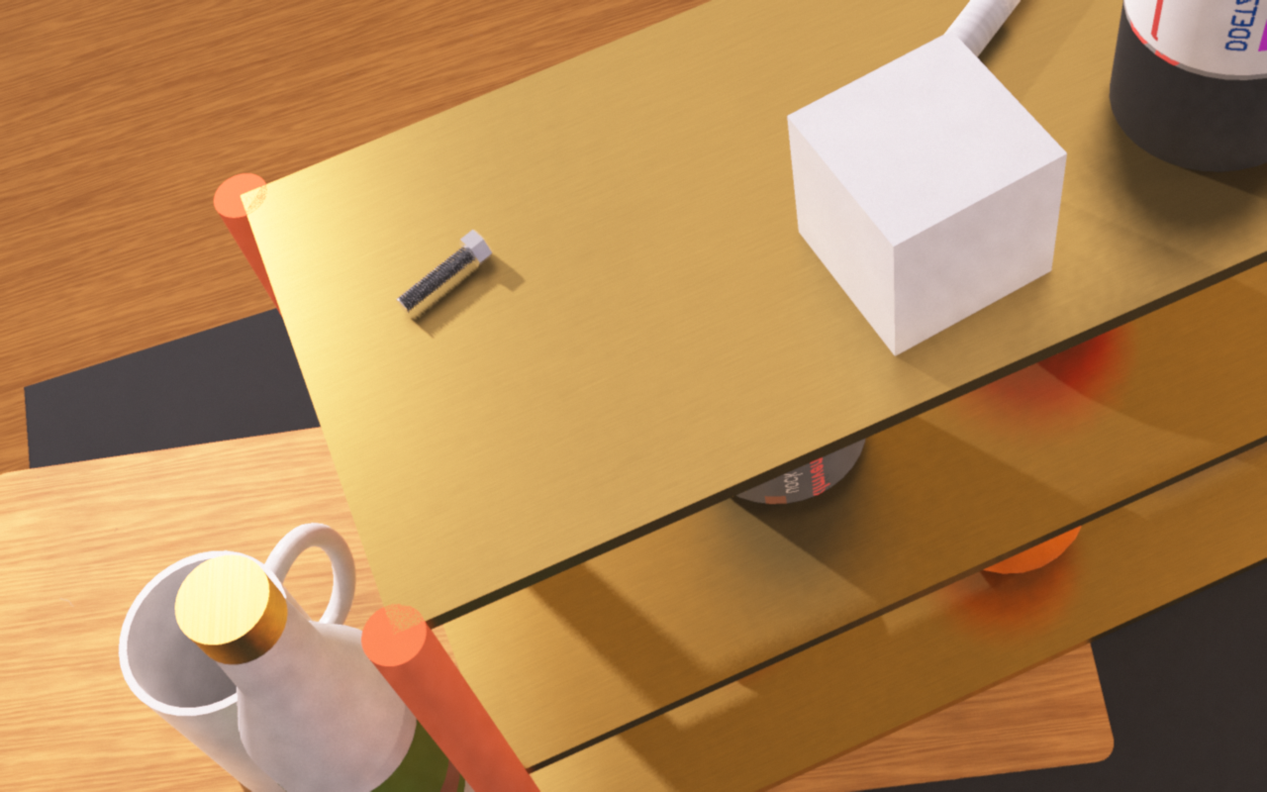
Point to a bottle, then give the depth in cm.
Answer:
(307, 690), 52.1 cm

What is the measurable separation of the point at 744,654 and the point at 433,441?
6.07 inches

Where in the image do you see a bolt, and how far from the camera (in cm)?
(447, 269), 48.0 cm

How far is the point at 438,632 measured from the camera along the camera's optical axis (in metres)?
0.723

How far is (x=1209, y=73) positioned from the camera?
43.1 cm

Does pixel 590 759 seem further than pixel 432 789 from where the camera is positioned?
Yes

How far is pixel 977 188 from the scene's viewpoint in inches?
16.09

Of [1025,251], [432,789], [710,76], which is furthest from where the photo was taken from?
[432,789]

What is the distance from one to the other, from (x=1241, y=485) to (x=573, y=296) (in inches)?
14.43

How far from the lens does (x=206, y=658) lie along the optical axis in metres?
0.681

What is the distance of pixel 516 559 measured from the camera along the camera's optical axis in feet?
1.422

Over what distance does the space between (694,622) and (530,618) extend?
0.197 feet

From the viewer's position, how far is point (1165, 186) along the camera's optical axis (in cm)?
46.4

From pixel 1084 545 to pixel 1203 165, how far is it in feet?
0.870

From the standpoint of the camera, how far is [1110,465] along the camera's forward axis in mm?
564

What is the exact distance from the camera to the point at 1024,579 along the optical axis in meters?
0.686

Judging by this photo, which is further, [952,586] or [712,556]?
[952,586]

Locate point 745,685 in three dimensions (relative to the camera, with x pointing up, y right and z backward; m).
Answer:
(-0.126, 0.049, -0.681)

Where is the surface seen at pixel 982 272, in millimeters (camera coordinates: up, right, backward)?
(34, 97, -436)
